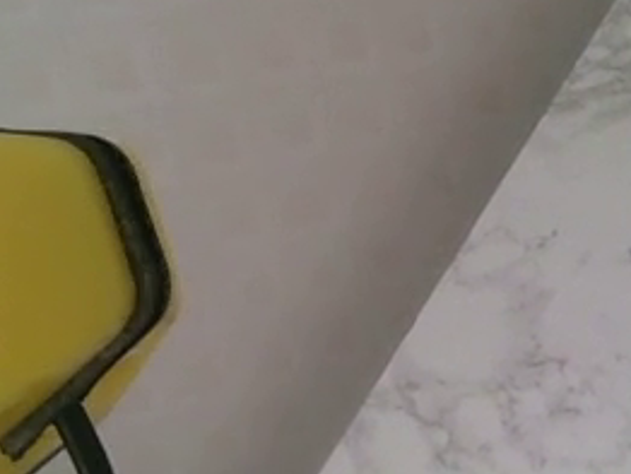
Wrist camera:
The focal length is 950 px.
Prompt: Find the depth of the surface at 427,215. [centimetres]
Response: In camera coordinates, the surface at 427,215 has a depth of 67.4 centimetres.

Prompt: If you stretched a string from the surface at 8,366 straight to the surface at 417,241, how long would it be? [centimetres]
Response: A string stretched from the surface at 8,366 to the surface at 417,241 would measure 61.4 centimetres.

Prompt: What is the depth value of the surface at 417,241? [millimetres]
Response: From where the picture was taken, the surface at 417,241 is about 675 millimetres away.

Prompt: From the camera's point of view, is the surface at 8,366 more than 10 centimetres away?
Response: Nope

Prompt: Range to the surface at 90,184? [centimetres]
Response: The z-distance from the camera to the surface at 90,184 is 7.3 centimetres.

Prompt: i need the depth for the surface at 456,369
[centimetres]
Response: From the viewpoint of this photo, the surface at 456,369 is 55.5 centimetres away.

